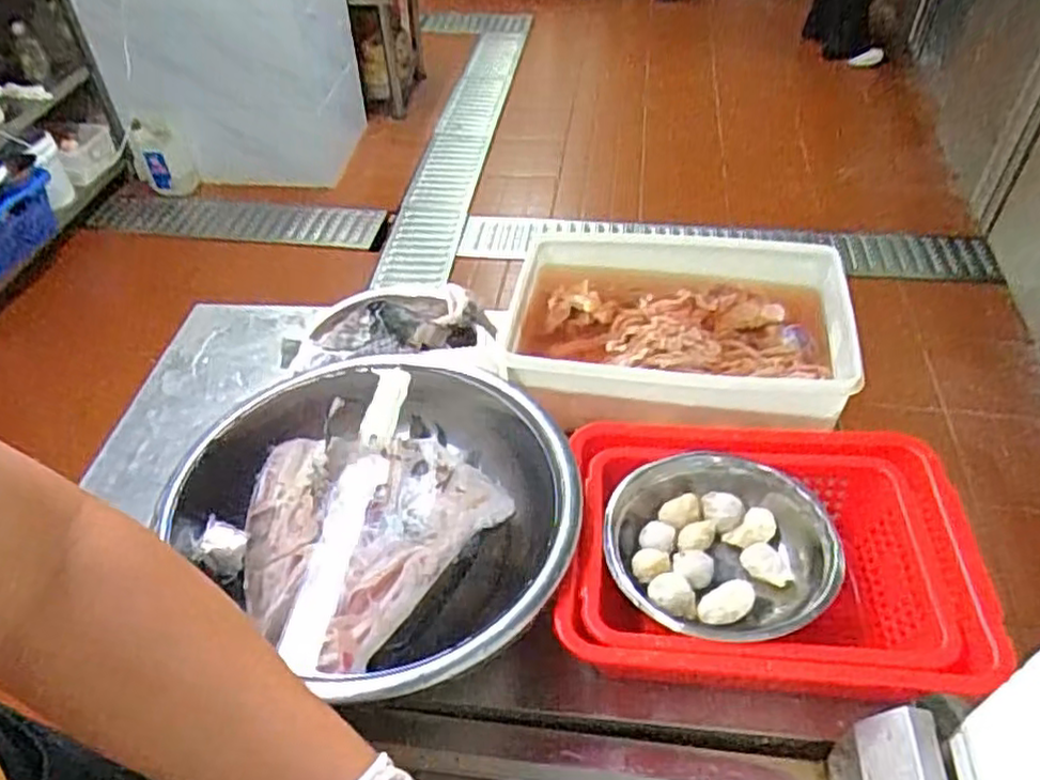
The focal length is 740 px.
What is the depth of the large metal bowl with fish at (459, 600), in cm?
65.4
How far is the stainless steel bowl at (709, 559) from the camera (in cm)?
60.5
